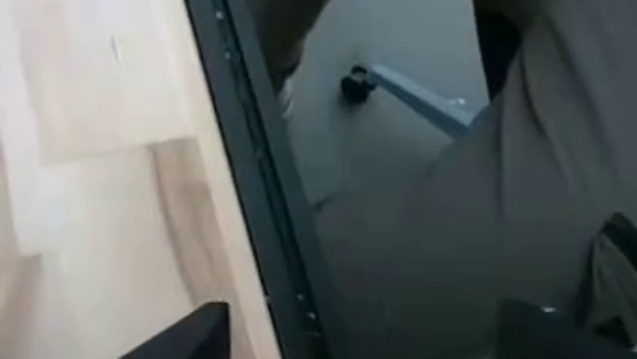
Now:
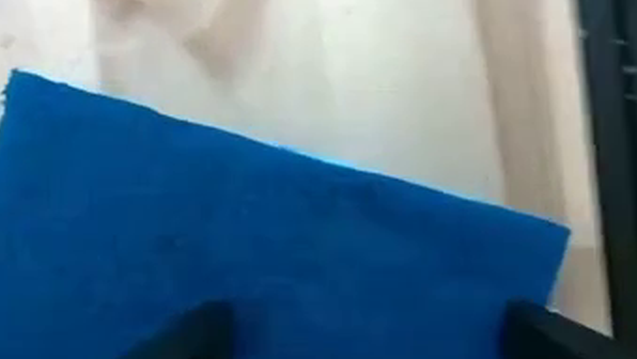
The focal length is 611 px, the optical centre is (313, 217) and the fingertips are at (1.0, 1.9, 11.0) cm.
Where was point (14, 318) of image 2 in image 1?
out of view
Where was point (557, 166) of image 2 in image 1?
out of view
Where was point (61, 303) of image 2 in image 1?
out of view
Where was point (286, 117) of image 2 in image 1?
out of view
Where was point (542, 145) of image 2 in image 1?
out of view
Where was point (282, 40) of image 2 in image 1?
[46, 338]
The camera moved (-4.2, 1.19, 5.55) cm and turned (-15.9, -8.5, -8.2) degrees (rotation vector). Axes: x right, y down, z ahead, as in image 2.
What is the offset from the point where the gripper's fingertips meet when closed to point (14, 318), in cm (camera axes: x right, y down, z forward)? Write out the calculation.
Match in image 1: out of view, so can't triangulate
Estimated depth ≈ 10.4 cm
Right of the camera = (x - centre x) · depth / focal length = (14 - 313) · 10.4 / 611 = -5.1 cm
Down from the camera = (y - centre y) · depth / focal length = (318 - 217) · 10.4 / 611 = 1.7 cm
Offset = (right, down, depth) - fingertips = (-5.1, 1.7, 10.4) - (1.0, 1.9, 11.0) = (-6.1, -0.2, -0.6) cm
If I closed now, would that point be between the fingertips? no
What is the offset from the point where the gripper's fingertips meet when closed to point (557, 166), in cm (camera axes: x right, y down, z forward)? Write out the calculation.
Match in image 1: out of view, so can't triangulate
Estimated depth ≈ 12.6 cm
Right of the camera = (x - centre x) · depth / focal length = (557 - 313) · 12.6 / 611 = 5.0 cm
Down from the camera = (y - centre y) · depth / focal length = (166 - 217) · 12.6 / 611 = -1.1 cm
Offset = (right, down, depth) - fingertips = (5.0, -1.1, 12.6) - (1.0, 1.9, 11.0) = (4.0, -3.0, 1.6) cm
If I closed now, would that point be between the fingertips? no
